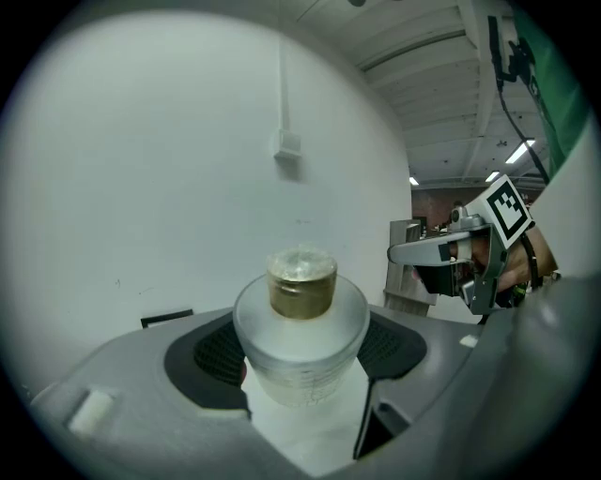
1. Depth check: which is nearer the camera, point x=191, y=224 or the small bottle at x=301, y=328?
The small bottle at x=301, y=328.
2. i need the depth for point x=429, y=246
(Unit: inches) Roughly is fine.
5 in.
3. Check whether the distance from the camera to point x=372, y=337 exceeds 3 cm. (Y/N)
Y.
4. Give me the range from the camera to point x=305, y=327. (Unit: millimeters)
65 mm.
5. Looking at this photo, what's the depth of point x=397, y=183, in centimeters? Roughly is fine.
128 cm.
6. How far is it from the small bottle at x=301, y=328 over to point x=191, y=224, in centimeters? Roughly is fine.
38 cm.
